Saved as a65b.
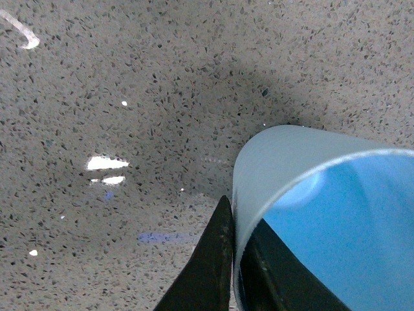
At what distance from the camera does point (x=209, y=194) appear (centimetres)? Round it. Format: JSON {"result_cm": 15}
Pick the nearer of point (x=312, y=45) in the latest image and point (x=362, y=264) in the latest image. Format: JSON {"result": "point (x=362, y=264) in the latest image"}
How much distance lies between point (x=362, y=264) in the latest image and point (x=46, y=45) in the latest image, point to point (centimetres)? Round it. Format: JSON {"result_cm": 18}
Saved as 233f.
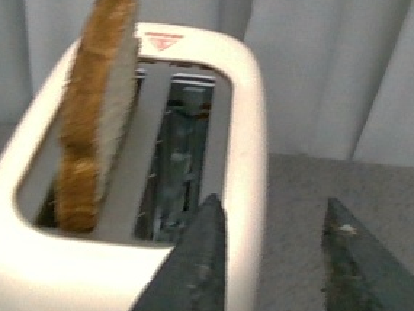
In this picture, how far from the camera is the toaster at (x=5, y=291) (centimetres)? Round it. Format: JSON {"result_cm": 23}
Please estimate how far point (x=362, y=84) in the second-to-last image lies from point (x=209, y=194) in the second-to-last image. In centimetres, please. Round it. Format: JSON {"result_cm": 12}
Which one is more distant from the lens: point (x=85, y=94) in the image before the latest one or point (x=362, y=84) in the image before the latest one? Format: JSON {"result": "point (x=362, y=84) in the image before the latest one"}
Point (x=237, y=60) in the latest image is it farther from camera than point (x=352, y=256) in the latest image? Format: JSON {"result": true}
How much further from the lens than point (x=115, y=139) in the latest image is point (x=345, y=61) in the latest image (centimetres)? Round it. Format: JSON {"result_cm": 23}
